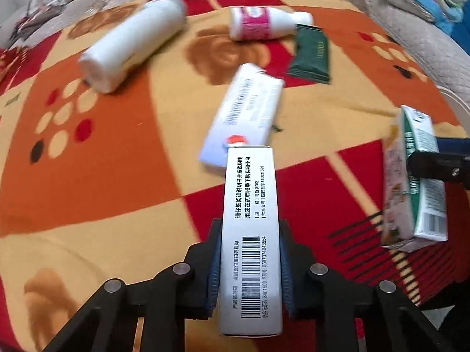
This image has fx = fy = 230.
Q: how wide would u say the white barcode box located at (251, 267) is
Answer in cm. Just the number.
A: 2.7
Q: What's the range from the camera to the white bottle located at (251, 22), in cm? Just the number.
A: 24.2
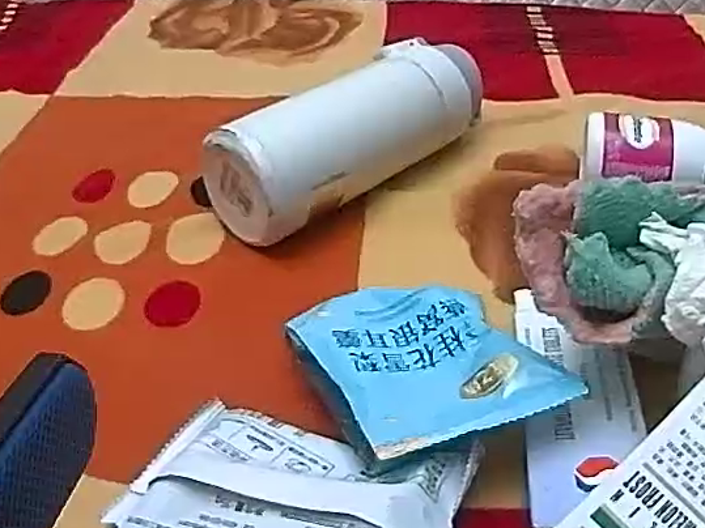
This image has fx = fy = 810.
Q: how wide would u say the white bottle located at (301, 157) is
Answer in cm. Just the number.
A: 5.9
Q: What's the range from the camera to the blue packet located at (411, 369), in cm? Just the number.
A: 29.0
